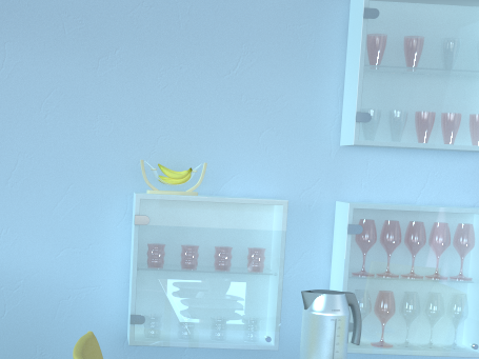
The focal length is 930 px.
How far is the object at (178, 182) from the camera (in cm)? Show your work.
Edges: (141, 171), (204, 175)
Actual size ≈ 18.9 cm
Size in the image = √((204 − 141)² + (175 − 171)²) = 63 px
Depth = focal length × actual size ÷ size in the image = 930 × 18.9 ÷ 63 = 279.0 cm
